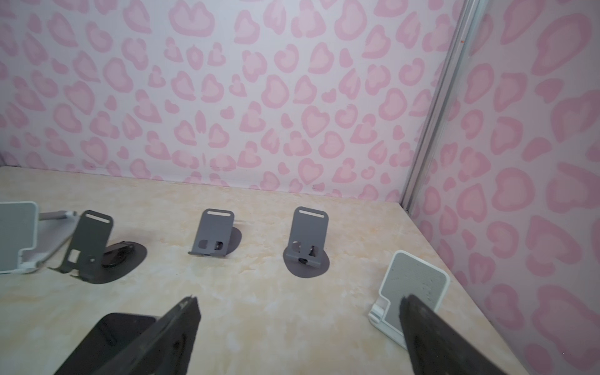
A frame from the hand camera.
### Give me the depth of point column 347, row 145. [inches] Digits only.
22.7

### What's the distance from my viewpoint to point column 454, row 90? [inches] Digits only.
19.2

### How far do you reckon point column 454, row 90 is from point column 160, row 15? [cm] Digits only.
68.8

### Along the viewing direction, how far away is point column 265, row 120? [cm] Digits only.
55.7

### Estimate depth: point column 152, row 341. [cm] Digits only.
6.7

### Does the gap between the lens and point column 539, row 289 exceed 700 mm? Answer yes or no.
No.

